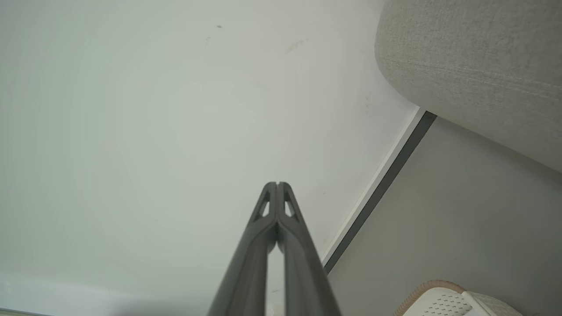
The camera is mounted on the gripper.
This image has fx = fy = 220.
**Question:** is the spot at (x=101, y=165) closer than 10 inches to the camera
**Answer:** no

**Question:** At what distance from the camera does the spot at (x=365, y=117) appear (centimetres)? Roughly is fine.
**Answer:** 57 centimetres

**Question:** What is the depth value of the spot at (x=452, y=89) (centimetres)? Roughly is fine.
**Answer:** 22 centimetres

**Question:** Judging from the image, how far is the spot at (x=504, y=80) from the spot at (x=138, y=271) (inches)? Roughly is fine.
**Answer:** 42 inches

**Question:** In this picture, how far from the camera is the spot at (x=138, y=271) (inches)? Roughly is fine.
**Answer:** 32 inches

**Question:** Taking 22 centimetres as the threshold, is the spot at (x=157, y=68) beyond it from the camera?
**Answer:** yes

